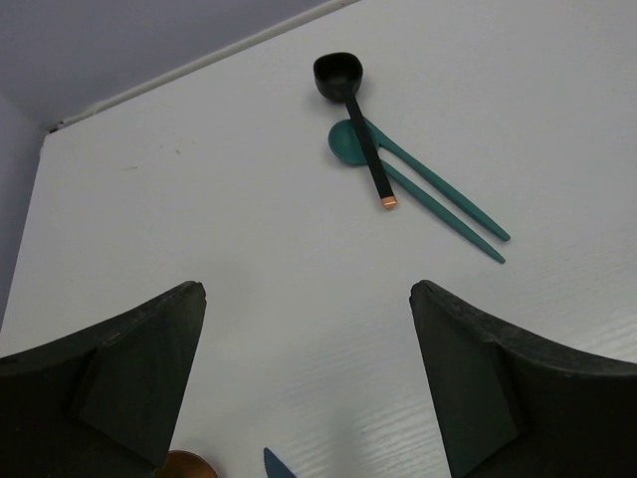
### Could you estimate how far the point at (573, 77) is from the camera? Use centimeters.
31.4 centimeters

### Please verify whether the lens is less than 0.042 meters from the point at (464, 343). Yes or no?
No

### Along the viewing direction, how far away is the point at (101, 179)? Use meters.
0.412 meters

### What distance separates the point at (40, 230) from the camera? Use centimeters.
39.5 centimeters

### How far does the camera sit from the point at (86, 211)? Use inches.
15.4 inches

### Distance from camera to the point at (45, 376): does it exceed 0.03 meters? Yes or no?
Yes

